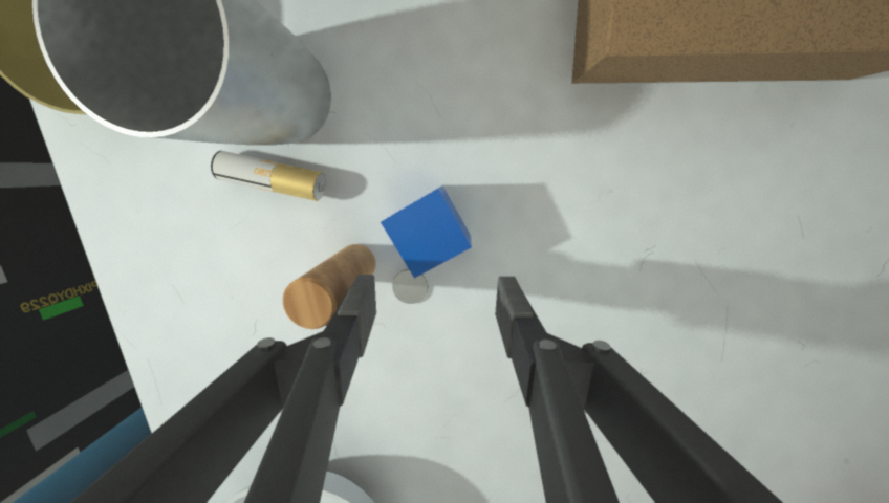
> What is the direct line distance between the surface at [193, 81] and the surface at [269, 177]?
46 millimeters
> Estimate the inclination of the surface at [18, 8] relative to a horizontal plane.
71 degrees
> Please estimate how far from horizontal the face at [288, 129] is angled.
87 degrees
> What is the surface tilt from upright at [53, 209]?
0 degrees
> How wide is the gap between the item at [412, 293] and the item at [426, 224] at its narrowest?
6 millimeters
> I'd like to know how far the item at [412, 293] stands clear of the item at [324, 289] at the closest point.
11 millimeters
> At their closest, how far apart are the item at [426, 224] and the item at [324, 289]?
20 millimeters
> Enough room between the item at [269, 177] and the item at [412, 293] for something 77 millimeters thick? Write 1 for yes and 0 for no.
0
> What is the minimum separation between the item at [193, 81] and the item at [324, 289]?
52 millimeters
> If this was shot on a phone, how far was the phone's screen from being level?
14 degrees
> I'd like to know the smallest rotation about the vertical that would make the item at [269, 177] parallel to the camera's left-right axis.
12 degrees
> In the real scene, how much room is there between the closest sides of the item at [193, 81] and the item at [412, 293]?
79 millimeters
